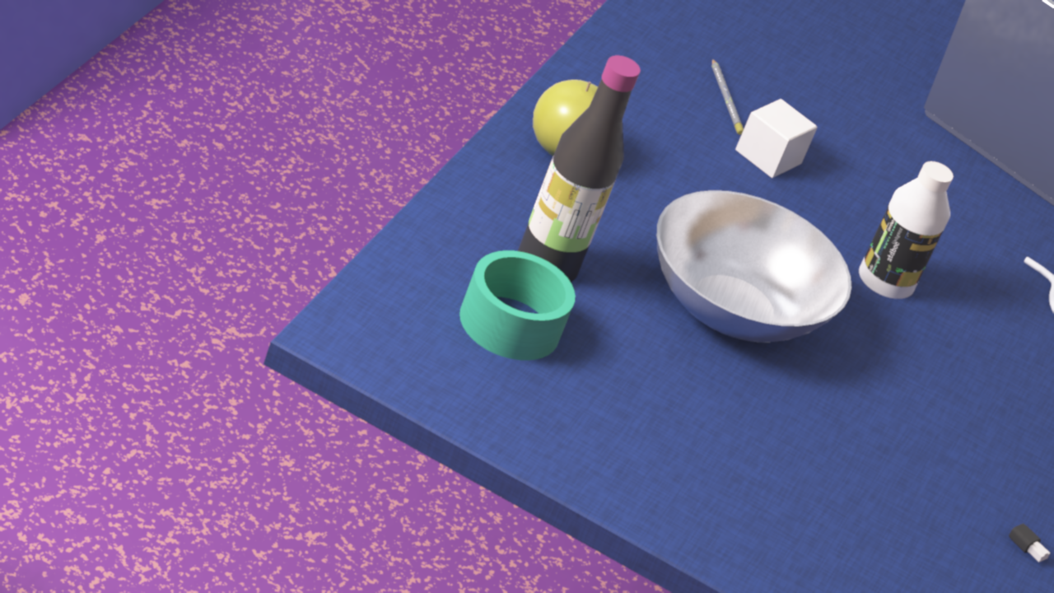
(1) What's the distance from my viewpoint to the bottle near x=582, y=175? A rough figure will do.
Solution: approx. 2.8 m
(2) quick check: the cube near x=776, y=137 or the spot at x=295, y=207 closer to cam?
Solution: the cube near x=776, y=137
(3) Taking depth into account, what's the distance between the plug near x=1028, y=542 and the spot at x=687, y=237? A rough figure will do.
Solution: approx. 0.4 m
(4) is the camera less than 5.2 m away from the pen near x=727, y=97
Solution: yes
(5) How far is the pen near x=727, y=97 to the bottle near x=582, y=175? A rough figure will do.
Solution: approx. 0.4 m
(6) Is the distance from the camera to the plug near x=1028, y=542 smaller than the distance from the camera to the spot at x=174, y=552?
Solution: yes
